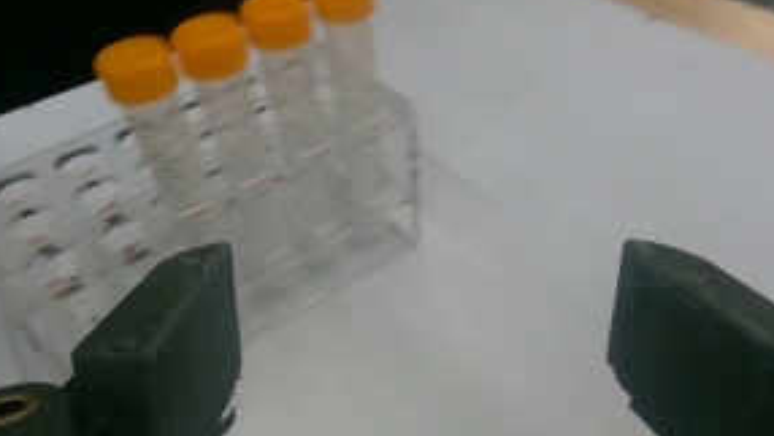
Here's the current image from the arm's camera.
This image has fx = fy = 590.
the orange cap seen at (x=133, y=71) grasp width: 0.7 inches
the orange cap seen at (x=133, y=71) depth value: 6.3 inches
